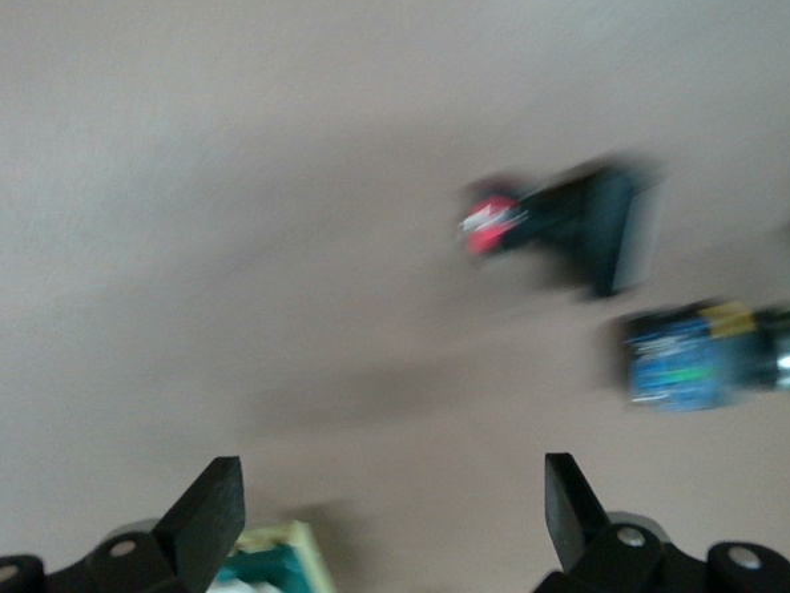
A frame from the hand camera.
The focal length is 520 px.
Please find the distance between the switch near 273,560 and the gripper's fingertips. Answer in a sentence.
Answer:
Right now, the switch near 273,560 is 141 millimetres from the gripper tips.
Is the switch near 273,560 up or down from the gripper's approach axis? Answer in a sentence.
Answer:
To aim directly at the switch near 273,560, the end effector must shift, in its own frame, down.
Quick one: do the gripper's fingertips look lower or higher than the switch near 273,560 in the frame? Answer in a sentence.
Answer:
In the frame, the gripper's fingertips appear higher than the switch near 273,560.
